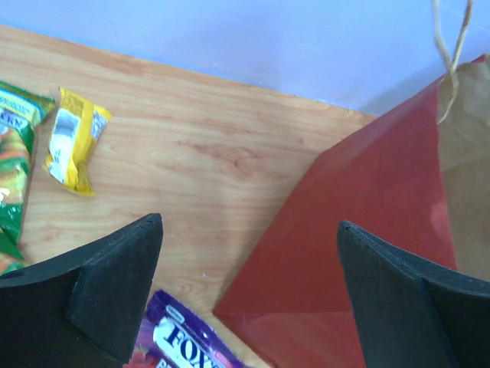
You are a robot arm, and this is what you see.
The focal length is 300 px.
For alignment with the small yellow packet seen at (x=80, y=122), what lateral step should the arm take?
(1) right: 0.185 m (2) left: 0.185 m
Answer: 2
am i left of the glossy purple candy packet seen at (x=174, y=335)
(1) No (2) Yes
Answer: 1
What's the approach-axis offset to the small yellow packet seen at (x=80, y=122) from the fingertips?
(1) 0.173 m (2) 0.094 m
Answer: 1
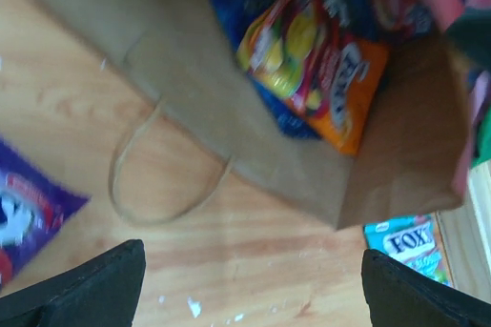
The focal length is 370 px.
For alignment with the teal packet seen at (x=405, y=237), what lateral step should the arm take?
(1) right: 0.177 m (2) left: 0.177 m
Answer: 1
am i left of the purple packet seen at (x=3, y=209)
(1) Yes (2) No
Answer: 2
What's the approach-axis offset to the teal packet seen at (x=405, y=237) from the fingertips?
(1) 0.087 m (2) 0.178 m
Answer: 2
